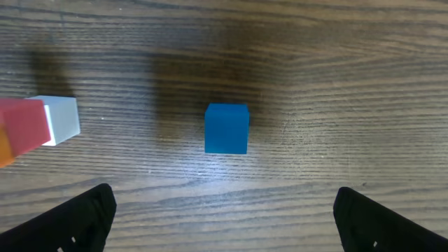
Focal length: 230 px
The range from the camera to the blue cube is 132 mm.
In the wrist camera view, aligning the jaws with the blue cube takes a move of 1 mm to the right and 18 mm up.
